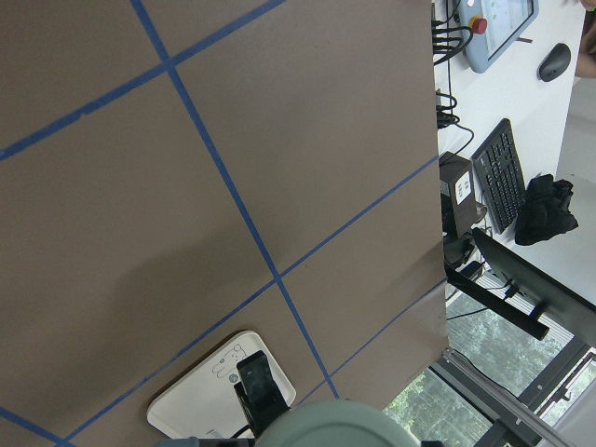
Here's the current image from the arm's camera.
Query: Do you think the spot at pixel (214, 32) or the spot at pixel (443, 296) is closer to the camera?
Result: The spot at pixel (214, 32).
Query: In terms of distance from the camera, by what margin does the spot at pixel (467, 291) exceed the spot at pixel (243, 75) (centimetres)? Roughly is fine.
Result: About 70 centimeters.
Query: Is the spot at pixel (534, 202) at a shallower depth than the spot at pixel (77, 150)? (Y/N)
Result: N.
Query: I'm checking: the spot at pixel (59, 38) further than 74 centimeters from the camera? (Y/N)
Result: N.
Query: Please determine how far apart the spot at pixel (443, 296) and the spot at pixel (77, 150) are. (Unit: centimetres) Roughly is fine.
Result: About 99 centimeters.
